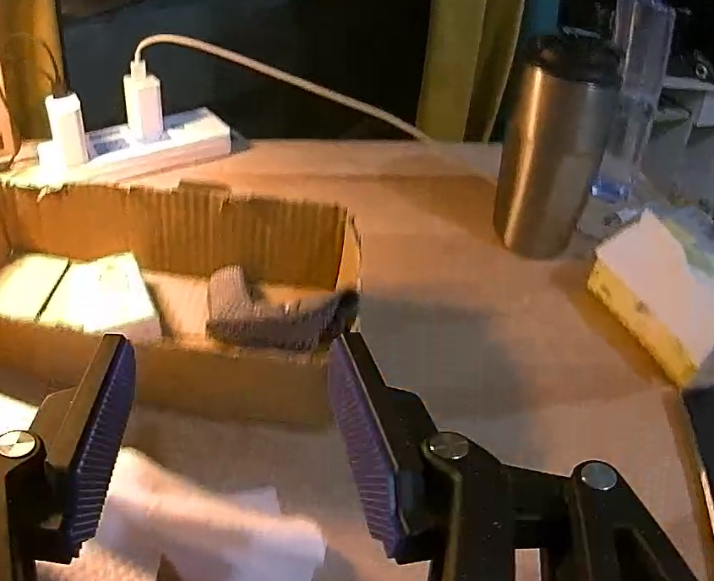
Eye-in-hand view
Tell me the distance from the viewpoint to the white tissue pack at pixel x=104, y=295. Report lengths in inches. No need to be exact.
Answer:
12 inches
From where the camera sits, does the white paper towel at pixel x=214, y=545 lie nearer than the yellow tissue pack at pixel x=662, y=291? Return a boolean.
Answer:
true
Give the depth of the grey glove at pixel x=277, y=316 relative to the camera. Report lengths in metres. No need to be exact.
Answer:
0.25 metres
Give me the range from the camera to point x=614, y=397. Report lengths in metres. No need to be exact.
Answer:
0.31 metres
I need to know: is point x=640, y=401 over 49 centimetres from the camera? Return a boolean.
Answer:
false
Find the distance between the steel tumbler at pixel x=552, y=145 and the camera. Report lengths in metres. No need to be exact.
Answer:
0.35 metres
